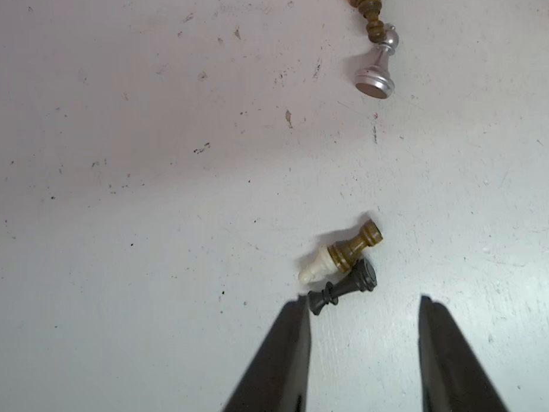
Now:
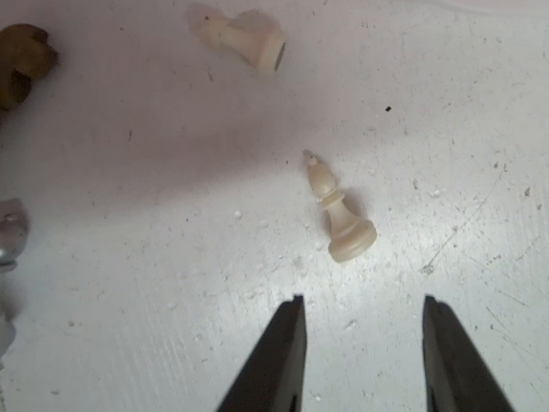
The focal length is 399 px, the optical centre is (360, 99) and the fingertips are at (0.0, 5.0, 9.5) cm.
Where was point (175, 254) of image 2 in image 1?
[470, 62]
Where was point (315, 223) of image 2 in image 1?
out of view
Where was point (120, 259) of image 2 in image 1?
[440, 62]
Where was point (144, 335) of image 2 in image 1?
[450, 109]
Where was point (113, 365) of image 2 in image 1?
[433, 125]
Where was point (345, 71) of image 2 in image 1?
out of view
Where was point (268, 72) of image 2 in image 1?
out of view
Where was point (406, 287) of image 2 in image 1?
out of view
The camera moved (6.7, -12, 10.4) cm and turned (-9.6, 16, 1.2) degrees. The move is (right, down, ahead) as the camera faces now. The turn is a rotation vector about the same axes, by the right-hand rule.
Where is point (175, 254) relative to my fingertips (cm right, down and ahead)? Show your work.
Match in image 1: (470, 62)
Lens distortion: small
Without the rotation = (470, 62) rotated by (9.6, -16, -1.2) degrees = (356, -6)
Shift in y = -6 - 254 = -260 px
Pixels from centre = -6 - 99 = -105 px
Depth = (focal length * move down - pixels from centre * move ahead) / shift = (399 * (-12) - (-105) * 10.4) / (-260) = (-4788 - (-1092)) / (-260) = -3696 / (-260) = 14.2 cm
Right of the camera ~ -6.6 cm
Down from the camera ~ 5.2 cm
From the fingertips = (right, down, depth) - fingertips = (-6.6, 5.2, 14.2) - (0.0, 5.0, 9.5) = (-6.6, 0.2, 4.7) cm
Would the fingertips close on that exact spot? no
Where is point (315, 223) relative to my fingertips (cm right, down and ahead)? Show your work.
Match in image 1: out of view, so can't triangulate
Depth ~ 15.9 cm
Right of the camera ~ -1.8 cm
Down from the camera ~ 4.6 cm
From the fingertips = (right, down, depth) - fingertips = (-1.8, 4.6, 15.9) - (0.0, 5.0, 9.5) = (-1.8, -0.4, 6.4) cm
Would the fingertips close on that exact spot? no
